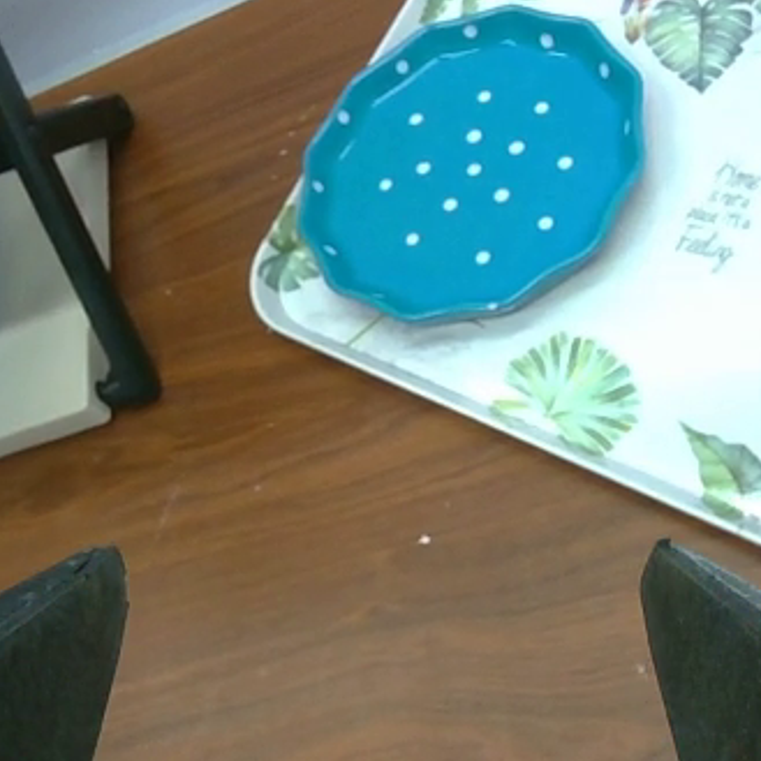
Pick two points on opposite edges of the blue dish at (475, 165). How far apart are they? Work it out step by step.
Physical size ≈ 19.1 cm
Edges: (325, 272), (624, 61)
Apparent size = √((624 − 325)² + (272 − 61)²) = 366 px
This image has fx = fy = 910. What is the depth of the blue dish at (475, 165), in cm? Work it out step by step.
Depth = focal length × physical size ÷ apparent size = 910 × 19.1 ÷ 366 = 47.5 cm
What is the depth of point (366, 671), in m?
0.450
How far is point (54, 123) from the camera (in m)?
0.560
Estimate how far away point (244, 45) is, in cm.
62.2
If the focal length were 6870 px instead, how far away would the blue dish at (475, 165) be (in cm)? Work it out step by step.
Depth = focal length × physical size ÷ apparent size = 6870 × 19.1 ÷ 366 = 358.5 cm
